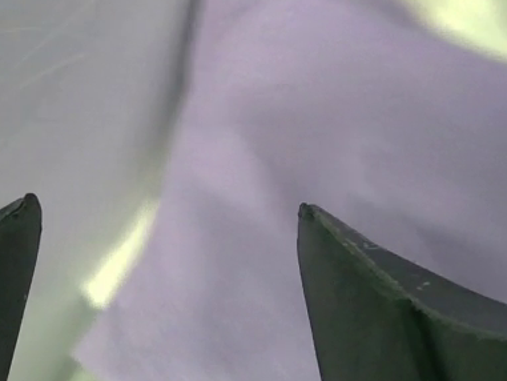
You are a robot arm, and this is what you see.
Input: Can you confirm the cloth seen at (x=466, y=160) lies to the right of the end effector? Reply YES or NO.
Output: YES
